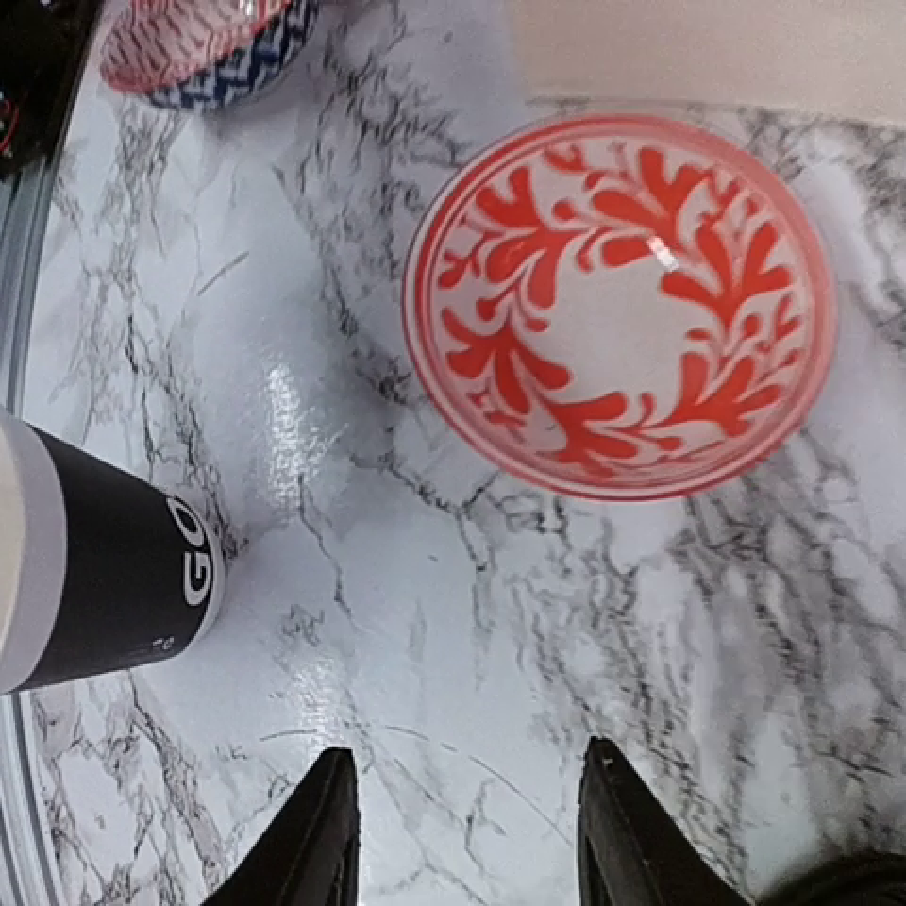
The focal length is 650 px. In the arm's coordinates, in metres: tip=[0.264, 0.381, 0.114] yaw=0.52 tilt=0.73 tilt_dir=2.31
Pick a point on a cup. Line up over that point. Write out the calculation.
Cup: at (33, 567)
Going straight down, the gripper lands at: (530, 696)
Error right in the picture ≈ -0.097 m
Error up in the picture ≈ 0.032 m
Picture right, in the arm's axes = (cos(yaw), sin(yaw)) = (cos(0.52), sin(0.52)) = (0.868, 0.497)
Picture up, in the arm's axes = (-sin(yaw), cos(yaw)) = (-0.497, 0.868)
Move = error right × picture right + error up × picture up = -0.097 × (0.868, 0.497) + 0.032 × (-0.497, 0.868) = (-0.100, -0.020) m
Goal = tip + move = (0.264, 0.381) + (-0.100, -0.020) = (0.164, 0.361) m
Distance to move = √((-0.100)² + (-0.020)²) = 0.102 m
Lined up before moving (within 0.02 m)? 0.102 ≥ 0.02, so no
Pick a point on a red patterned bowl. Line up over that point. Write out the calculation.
Red patterned bowl: at (620, 301)
Going straight down, the gripper lands at: (530, 696)
Error right in the picture ≈ 0.035 m
Error up in the picture ≈ 0.124 m
Picture right, in the arm's axes = (cos(yaw), sin(yaw)) = (cos(0.52), sin(0.52)) = (0.868, 0.497)
Picture up, in the arm's axes = (-sin(yaw), cos(yaw)) = (-0.497, 0.868)
Move = error right × picture right + error up × picture up = 0.035 × (0.868, 0.497) + 0.124 × (-0.497, 0.868) = (-0.031, 0.125) m
Goal = tip + move = (0.264, 0.381) + (-0.031, 0.125) = (0.233, 0.506) m
Distance to move = √((-0.031)² + 0.125²) = 0.129 m
Lined up before moving (within 0.02 m)? 0.129 ≥ 0.02, so no
